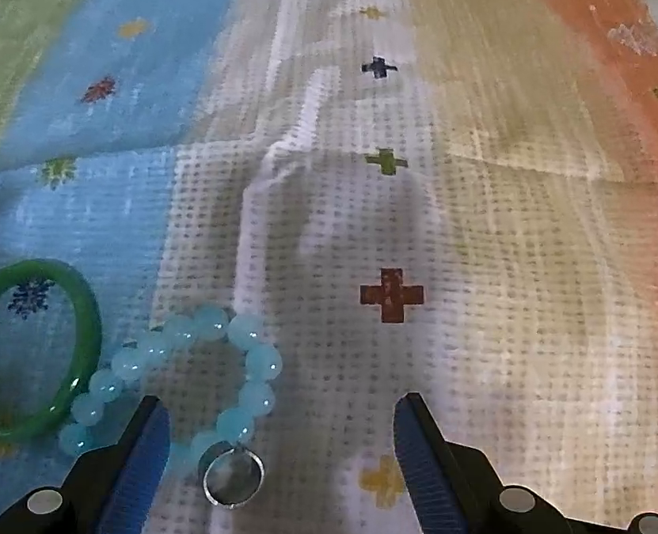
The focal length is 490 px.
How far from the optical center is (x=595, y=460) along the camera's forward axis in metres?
0.14

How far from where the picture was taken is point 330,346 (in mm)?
153

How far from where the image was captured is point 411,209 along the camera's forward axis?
0.18 metres

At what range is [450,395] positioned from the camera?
0.477 feet

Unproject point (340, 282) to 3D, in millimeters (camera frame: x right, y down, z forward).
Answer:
(4, 5, 163)

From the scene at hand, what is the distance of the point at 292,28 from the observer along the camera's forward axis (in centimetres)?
23.3

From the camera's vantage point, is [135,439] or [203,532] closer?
[135,439]

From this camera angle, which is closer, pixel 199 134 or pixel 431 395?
pixel 431 395

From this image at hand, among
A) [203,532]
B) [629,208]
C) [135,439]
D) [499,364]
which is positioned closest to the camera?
[135,439]

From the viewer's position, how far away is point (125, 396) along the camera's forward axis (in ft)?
0.48

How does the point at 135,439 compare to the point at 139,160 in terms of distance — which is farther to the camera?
the point at 139,160

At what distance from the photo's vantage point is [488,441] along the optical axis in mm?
139

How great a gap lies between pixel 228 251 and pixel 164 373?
0.05 m

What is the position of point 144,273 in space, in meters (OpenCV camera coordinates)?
(-0.067, 0.002, 0.168)

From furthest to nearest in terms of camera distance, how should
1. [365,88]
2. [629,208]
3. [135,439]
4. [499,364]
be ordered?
[365,88] → [629,208] → [499,364] → [135,439]

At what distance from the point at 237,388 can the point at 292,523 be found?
1.80 inches

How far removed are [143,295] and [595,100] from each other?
22.8 centimetres

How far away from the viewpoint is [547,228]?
173 millimetres

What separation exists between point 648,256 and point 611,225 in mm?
21

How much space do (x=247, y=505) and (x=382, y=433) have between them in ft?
0.15

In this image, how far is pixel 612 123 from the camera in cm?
20.3

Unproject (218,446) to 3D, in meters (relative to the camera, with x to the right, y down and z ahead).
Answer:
(-0.033, 0.055, 0.138)

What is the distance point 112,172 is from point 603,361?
8.12 inches
